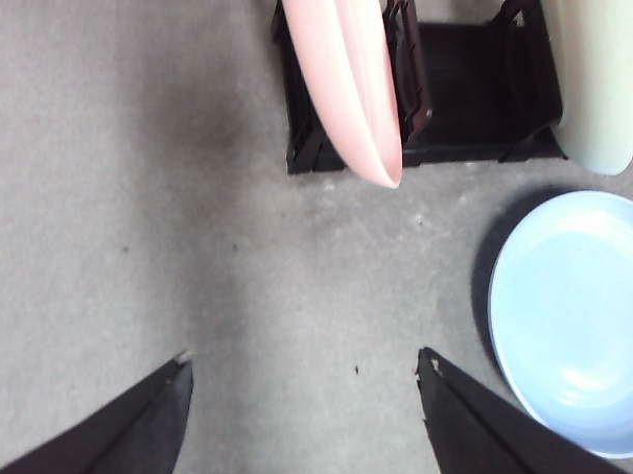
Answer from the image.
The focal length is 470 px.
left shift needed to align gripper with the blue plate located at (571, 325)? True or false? False
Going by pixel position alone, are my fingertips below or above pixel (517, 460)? In the camera image, the fingertips are above pixel (517, 460).
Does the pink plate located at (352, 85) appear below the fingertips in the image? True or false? False.
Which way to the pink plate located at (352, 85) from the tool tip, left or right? Right, as far as I can tell.
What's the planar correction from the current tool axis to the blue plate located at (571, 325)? In gripper coordinates, pointing the fingers straight at the blue plate located at (571, 325) calls for a shift of 21.2 centimeters right and 11.9 centimeters down.
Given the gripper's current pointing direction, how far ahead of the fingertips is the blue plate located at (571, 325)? About 23.3 centimeters, forward only.
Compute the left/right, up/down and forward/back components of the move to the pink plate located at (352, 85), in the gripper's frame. Move 1.9 centimeters right, 6.6 centimeters up and 11.9 centimeters forward.
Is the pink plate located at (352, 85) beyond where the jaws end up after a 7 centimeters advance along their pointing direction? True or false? True
